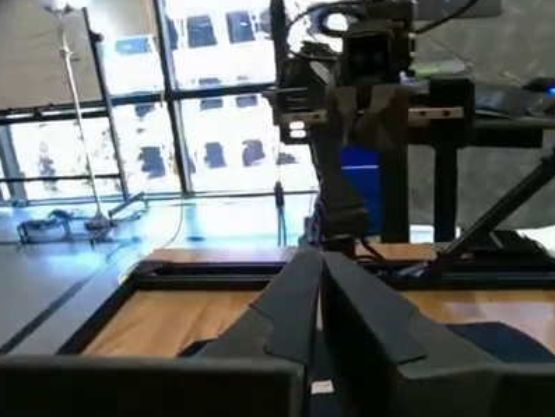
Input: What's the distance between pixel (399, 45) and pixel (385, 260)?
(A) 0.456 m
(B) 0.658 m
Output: A
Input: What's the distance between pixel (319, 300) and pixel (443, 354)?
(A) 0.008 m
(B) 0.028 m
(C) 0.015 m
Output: B
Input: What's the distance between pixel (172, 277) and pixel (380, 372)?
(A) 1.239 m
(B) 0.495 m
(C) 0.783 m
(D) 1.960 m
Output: C
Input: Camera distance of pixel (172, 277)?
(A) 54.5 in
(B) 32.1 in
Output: B
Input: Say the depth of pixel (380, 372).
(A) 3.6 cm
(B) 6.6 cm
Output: B
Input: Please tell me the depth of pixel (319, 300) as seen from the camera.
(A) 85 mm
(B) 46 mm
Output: A
